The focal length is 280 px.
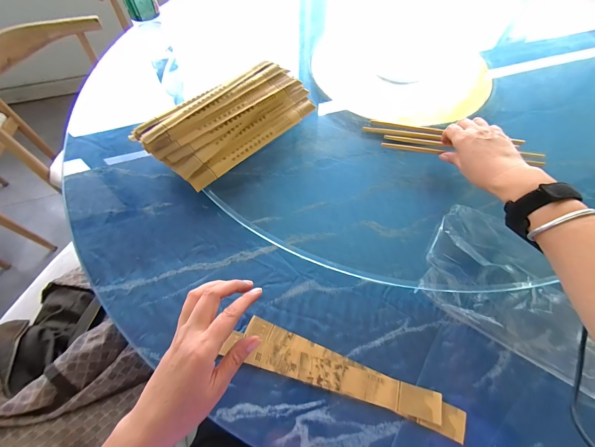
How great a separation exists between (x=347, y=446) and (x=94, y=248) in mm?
412

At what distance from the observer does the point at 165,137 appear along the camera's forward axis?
404mm

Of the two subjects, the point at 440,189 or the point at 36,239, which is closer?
the point at 440,189

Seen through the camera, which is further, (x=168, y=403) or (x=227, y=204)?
(x=227, y=204)

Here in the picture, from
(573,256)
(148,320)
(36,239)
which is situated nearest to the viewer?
(573,256)

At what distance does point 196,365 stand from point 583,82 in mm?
848

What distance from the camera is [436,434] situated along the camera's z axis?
0.307 metres

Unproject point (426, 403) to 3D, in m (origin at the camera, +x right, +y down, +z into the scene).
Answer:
(0.145, 0.201, 0.317)

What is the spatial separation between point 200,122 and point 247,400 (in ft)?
1.253

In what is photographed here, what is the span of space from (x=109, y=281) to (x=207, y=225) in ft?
0.489

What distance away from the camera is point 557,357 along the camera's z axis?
33.8 cm

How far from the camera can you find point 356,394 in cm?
32.1

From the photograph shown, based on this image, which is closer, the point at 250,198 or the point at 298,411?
the point at 298,411

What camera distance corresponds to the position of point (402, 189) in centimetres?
46.0

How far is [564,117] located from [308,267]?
54.9 cm

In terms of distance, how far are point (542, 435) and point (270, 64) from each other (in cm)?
62.8

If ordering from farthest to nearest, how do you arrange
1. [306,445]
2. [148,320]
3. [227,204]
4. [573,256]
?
[227,204], [148,320], [306,445], [573,256]

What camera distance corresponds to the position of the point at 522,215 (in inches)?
12.17

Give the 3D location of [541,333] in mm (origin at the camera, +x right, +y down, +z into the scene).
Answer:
(306, 138, 356)

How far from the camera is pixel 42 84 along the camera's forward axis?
164.0 cm

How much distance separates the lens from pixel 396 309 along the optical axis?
374 millimetres

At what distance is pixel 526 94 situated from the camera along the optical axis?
545mm

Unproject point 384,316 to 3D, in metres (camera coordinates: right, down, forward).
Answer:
(0.114, 0.122, 0.370)
